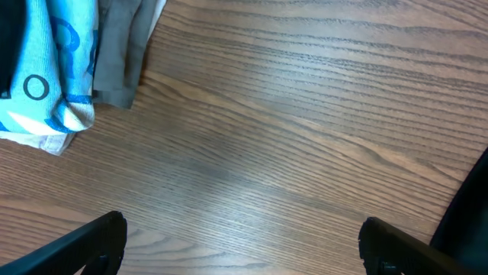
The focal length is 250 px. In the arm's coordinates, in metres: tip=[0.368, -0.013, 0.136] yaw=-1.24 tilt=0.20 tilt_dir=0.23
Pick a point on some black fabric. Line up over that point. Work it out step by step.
Black fabric: at (460, 239)
Spot straight below the gripper: (240, 135)
Offset right in the picture ≈ 0.235 m
Offset up in the picture ≈ -0.110 m
Picture right, in the arm's axes = (cos(yaw), sin(yaw)) = (cos(-1.24), sin(-1.24)) = (0.325, -0.946)
Picture up, in the arm's axes = (-sin(yaw), cos(yaw)) = (0.946, 0.325)
Move = offset right * picture right + offset up * picture up = 0.235 * (0.325, -0.946) + (-0.110) * (0.946, 0.325) = (-0.028, -0.258) m
Goal = tip + move = (0.368, -0.013) + (-0.028, -0.258) = (0.340, -0.271) m
Distance to move = sqrt((-0.028)^2 + (-0.258)^2) = 0.260 m
Lined up already (within 0.02 m)? 0.260 >= 0.02, so no
